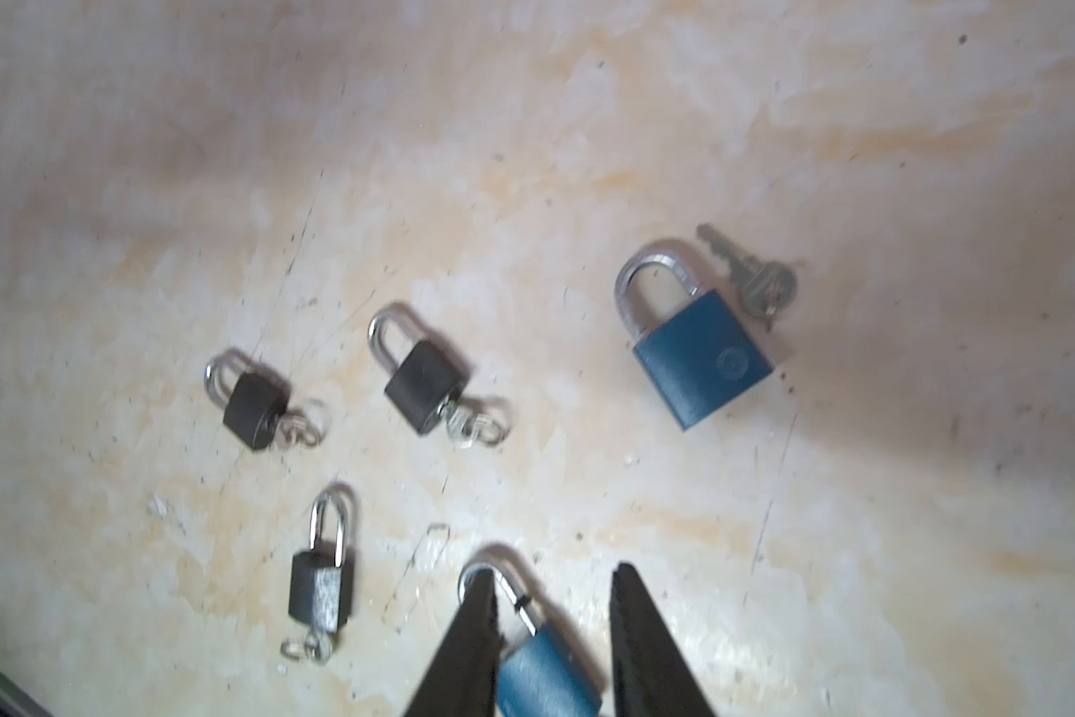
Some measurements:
- Pick the item nearer the photo's right edge: the black padlock at pixel (425, 385) or the key at pixel (762, 279)?
= the key
- To make the black padlock at pixel (425, 385) bump the key at pixel (762, 279) by a sideways shove, should the shove go rightward or leftward, as the camera sees it?
= rightward
